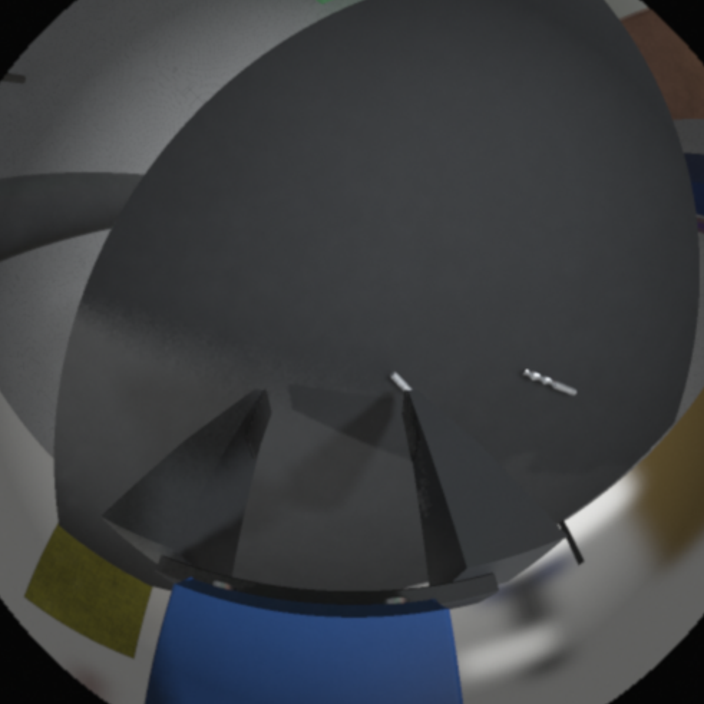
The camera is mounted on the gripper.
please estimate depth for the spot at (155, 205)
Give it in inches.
~3 inches
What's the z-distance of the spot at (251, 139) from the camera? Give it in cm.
~8 centimeters
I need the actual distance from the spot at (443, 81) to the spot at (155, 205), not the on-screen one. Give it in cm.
~13 centimeters
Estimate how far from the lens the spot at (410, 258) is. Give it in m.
~0.10 meters
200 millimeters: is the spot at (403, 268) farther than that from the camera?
no
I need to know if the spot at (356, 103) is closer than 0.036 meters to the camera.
no
